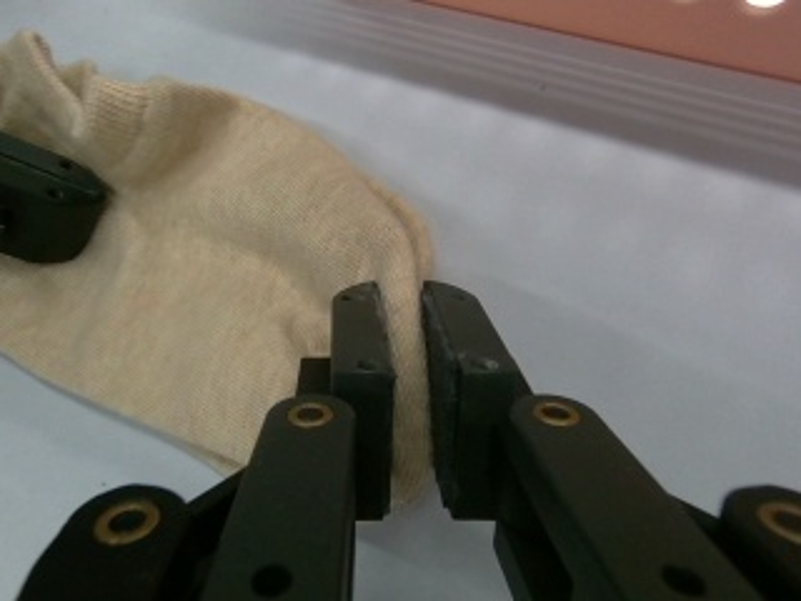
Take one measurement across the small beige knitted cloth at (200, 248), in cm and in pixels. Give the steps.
True size ≈ 7.4 cm
Edge pixels: (122, 411), (268, 109)
Size in the image = √((268 − 122)² + (411 − 109)²) = 335 px
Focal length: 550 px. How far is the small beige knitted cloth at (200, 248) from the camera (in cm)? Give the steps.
Distance from the camera = focal length × true size ÷ size in the image = 550 × 7.4 ÷ 335 = 12.1 cm
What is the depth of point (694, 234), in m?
0.120
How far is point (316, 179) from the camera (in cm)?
10.7
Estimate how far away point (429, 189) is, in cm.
13.9
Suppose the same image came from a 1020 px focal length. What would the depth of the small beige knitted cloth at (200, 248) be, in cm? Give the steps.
Distance from the camera = focal length × true size ÷ size in the image = 1020 × 7.4 ÷ 335 = 22.5 cm
